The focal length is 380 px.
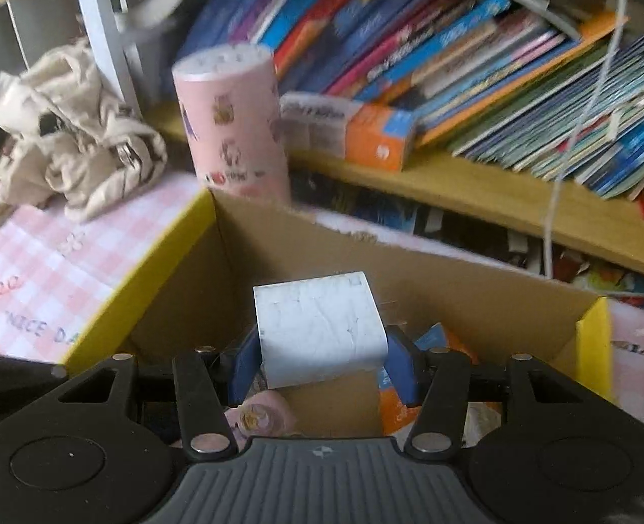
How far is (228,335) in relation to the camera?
290 mm

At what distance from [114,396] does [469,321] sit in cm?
19.2

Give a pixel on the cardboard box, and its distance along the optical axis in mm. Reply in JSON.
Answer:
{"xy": [434, 281], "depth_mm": 199}

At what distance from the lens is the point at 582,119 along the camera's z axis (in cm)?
27.5

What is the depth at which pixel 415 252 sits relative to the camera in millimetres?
191

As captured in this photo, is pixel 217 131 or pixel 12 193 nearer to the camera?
pixel 217 131

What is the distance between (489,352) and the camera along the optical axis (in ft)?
0.722

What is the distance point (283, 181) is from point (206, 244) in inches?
4.95

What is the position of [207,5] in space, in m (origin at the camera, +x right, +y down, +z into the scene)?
(-0.135, -0.299, 0.354)

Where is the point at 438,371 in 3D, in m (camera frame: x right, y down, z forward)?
(0.029, 0.027, 0.088)

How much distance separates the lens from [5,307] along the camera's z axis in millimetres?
306

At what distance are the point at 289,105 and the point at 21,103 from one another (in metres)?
0.347

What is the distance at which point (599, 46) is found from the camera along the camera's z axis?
0.717ft

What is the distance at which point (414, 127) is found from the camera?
1.124ft

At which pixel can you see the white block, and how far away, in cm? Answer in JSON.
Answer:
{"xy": [320, 329], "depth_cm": 13.6}

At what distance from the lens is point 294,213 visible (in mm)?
205

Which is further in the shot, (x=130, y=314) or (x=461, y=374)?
(x=130, y=314)

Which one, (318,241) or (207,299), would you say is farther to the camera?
(207,299)

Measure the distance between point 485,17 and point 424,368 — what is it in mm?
300
